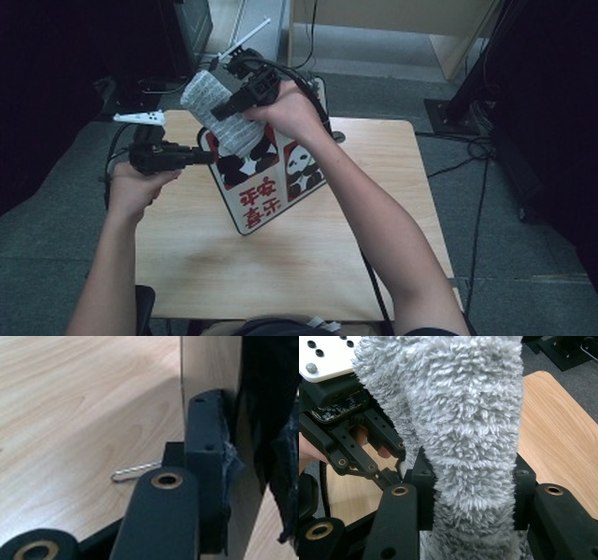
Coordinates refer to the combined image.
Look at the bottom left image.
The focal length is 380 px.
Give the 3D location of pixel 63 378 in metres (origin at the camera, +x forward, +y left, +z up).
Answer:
(0.413, 0.089, 0.074)

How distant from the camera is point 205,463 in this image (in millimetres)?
79

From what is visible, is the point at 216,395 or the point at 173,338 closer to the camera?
the point at 216,395

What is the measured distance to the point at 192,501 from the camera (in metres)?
0.069

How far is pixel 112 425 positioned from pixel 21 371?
108 millimetres

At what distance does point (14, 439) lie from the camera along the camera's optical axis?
1.171 ft

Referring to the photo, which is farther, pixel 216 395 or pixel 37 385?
pixel 37 385

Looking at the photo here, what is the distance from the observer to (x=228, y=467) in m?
0.085

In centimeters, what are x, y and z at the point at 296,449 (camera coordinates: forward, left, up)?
(8.0, -3.3, 0.0)

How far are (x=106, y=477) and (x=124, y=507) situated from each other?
0.107 ft

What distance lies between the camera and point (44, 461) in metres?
0.351

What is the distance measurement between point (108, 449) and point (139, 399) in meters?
0.079

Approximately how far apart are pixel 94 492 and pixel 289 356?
285 mm

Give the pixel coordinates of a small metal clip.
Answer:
(134, 470)

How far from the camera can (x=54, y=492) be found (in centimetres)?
33.6

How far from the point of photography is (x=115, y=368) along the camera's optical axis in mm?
442

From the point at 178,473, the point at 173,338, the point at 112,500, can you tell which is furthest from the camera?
the point at 173,338

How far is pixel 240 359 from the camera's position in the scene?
0.078 meters
